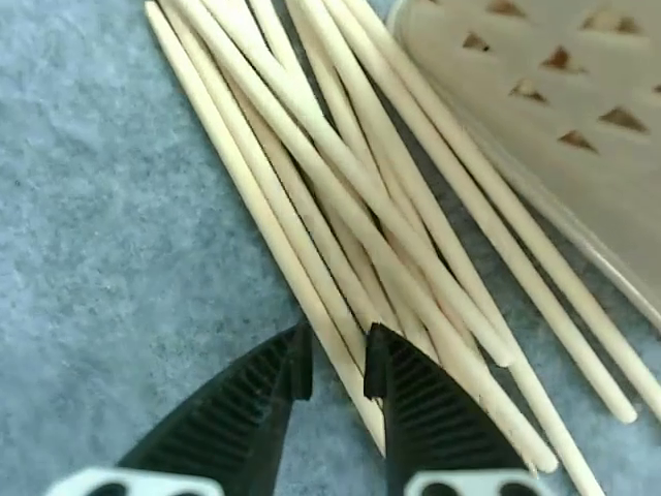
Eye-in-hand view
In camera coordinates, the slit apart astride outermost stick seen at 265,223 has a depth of 0.129 m.
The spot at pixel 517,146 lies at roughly 0.122 m from the camera.
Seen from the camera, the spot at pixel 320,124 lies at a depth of 0.128 m.
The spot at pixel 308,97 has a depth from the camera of 0.131 m.
